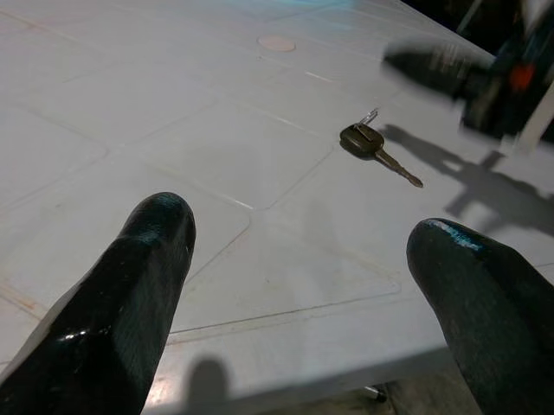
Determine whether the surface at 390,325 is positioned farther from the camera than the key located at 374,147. no
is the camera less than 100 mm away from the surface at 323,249 no
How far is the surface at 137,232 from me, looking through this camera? Estimated at 76 mm.
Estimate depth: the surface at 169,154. Looks like 243 mm.
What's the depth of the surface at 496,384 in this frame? Approximately 68 mm.
